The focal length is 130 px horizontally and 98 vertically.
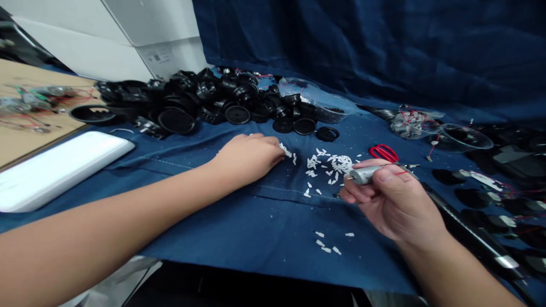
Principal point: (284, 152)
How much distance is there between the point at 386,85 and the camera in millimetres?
412

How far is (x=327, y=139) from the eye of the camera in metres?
0.36

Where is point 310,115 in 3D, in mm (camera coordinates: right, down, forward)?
(78, -146, 401)

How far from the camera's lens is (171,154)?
24.4cm

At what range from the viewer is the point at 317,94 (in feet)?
1.83

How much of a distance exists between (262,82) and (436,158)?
2.266ft

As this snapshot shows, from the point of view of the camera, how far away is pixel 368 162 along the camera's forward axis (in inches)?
6.70

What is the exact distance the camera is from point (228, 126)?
33.2 cm

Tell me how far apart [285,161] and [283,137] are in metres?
0.09

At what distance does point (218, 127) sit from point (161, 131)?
0.11 meters

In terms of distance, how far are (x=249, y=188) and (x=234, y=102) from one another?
25.1 centimetres

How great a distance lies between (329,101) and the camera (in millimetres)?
539

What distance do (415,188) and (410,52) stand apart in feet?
1.43

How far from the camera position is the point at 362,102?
0.50m

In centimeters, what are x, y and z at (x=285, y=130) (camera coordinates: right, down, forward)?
(0.3, -7.9, 35.8)

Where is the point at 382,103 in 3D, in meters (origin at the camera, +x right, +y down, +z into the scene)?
(0.360, -0.236, 0.489)

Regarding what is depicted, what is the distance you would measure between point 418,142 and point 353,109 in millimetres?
267

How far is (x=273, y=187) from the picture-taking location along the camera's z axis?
9.81 inches
